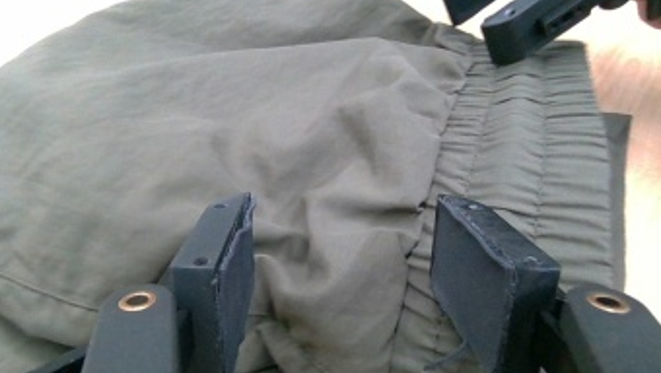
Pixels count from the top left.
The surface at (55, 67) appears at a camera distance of 19.4 centimetres.
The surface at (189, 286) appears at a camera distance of 7.1 centimetres.
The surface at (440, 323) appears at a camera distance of 10.1 centimetres.
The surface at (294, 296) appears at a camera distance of 11.4 centimetres.
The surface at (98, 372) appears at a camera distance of 5.3 centimetres.
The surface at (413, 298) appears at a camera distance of 11.1 centimetres.
